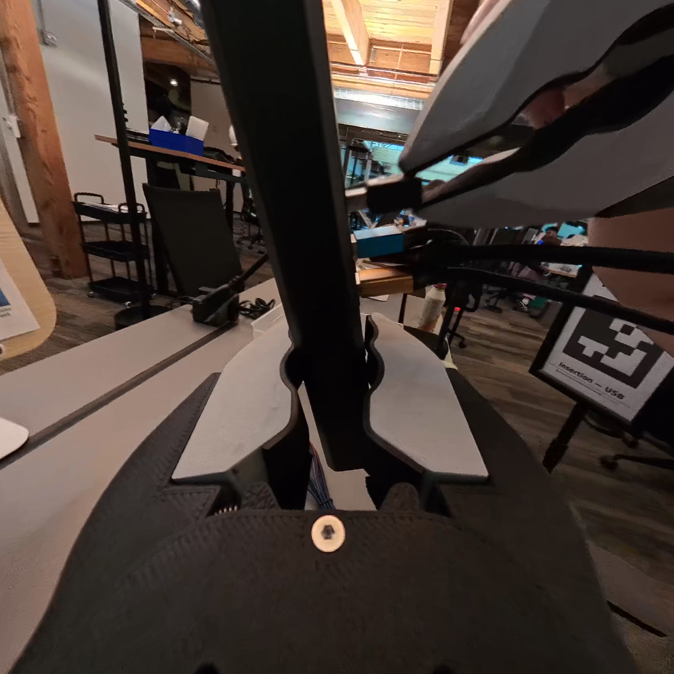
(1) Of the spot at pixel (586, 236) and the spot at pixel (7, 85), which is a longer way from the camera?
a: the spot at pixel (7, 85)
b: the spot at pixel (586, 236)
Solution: b: the spot at pixel (586, 236)
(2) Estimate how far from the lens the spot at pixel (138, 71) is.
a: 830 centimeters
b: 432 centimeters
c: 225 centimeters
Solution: b: 432 centimeters
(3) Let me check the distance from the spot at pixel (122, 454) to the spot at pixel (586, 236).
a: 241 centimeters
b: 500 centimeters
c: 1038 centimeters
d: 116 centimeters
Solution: b: 500 centimeters
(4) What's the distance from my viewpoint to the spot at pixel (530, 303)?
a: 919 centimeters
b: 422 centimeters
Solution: b: 422 centimeters
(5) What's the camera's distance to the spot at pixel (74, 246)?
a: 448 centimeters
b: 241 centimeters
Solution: b: 241 centimeters
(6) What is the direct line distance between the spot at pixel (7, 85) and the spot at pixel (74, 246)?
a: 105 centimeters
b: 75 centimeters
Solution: a: 105 centimeters
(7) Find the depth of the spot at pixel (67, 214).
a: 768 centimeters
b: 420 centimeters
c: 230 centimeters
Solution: c: 230 centimeters
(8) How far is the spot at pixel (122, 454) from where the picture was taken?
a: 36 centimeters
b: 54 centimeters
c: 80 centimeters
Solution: a: 36 centimeters
